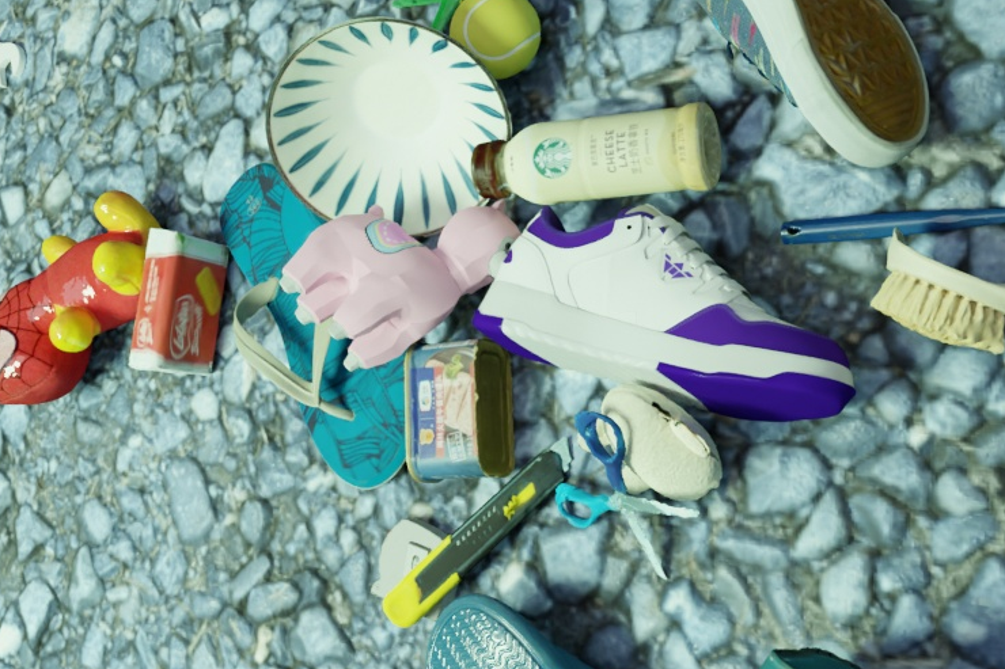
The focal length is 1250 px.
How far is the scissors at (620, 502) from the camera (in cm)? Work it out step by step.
Edge pixels: (580, 413), (666, 579)
Physical span across the line of sight ≈ 11.7 cm
Span in pixels = √((666 - 580)² + (579 - 413)²) = 187 px
Distance = focal length × physical span / span in pixels = 1250 × 11.7 / 187 = 78.2 cm
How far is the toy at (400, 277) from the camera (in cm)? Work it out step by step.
Edge pixels: (345, 366), (516, 225)
Physical span across the line of sight ≈ 15.6 cm
Span in pixels = √((516 - 345)² + (366 - 225)²) = 222 px
Distance = focal length × physical span / span in pixels = 1250 × 15.6 / 222 = 87.8 cm
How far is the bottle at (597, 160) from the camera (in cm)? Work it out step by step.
Edge pixels: (472, 168), (722, 144)
Physical span across the line of sight ≈ 16.7 cm
Span in pixels = √((722 - 472)² + (168 - 144)²) = 251 px
Distance = focal length × physical span / span in pixels = 1250 × 16.7 / 251 = 83.2 cm
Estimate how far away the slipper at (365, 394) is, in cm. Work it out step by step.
Edge pixels: (231, 186), (398, 471)
Physical span across the line of sight ≈ 25.4 cm
Span in pixels = √((398 - 231)² + (471 - 186)²) = 330 px
Distance = focal length × physical span / span in pixels = 1250 × 25.4 / 330 = 96.2 cm
